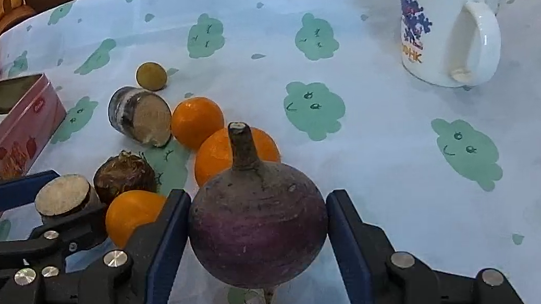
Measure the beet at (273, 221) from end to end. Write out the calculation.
Real span ≈ 4.7 cm
Endpoints: (201, 187), (322, 244)
Span in pixels = √((322 - 201)² + (244 - 187)²) = 134 px
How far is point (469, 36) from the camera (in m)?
0.20
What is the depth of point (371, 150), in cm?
19.4
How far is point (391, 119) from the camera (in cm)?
21.5
